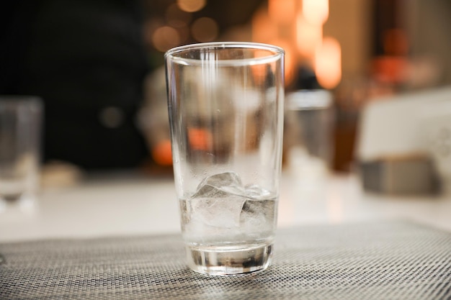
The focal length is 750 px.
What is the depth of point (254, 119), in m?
0.449
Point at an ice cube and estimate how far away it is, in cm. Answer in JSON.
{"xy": [219, 201], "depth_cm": 44.2}
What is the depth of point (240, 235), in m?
0.440
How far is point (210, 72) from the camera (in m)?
0.442
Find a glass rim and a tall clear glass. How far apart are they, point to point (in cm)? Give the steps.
Glass rim: at (228, 44), depth ~ 44.4 cm
Tall clear glass: at (228, 150), depth ~ 44.3 cm
Gap across the image ~ 6.2 cm
Depth gap = 44.4 - 44.3 = 0.1 cm
Total distance = sqrt(gap across the image**2 + depth gap**2) = sqrt(6.2**2 + 0.1**2) = 6.2 cm
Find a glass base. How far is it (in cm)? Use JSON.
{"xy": [229, 259], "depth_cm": 44.2}
